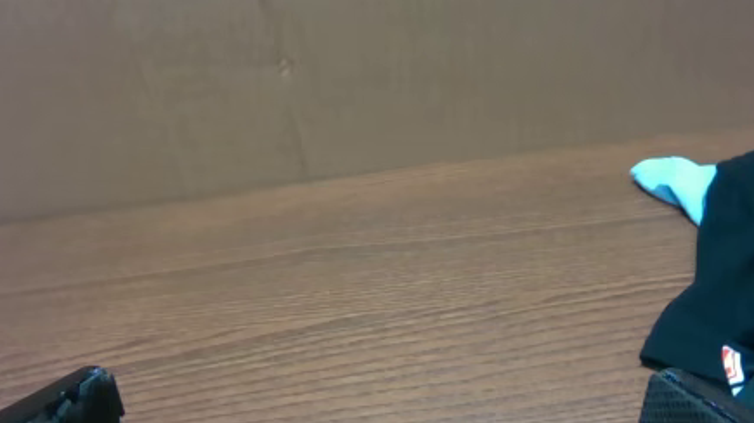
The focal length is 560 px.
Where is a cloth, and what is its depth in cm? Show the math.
Location: (671, 177)
Endpoints: (632, 172), (703, 194)
Size in the image = sqrt((703 - 632)**2 + (194 - 172)**2) = 74 px
Actual size ~ 6.8 cm
Distance = focal length * actual size / size in the image = 560 * 6.8 / 74 = 51.5 cm
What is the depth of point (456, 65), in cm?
57.9
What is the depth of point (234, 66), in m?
0.586
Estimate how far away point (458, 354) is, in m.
0.360
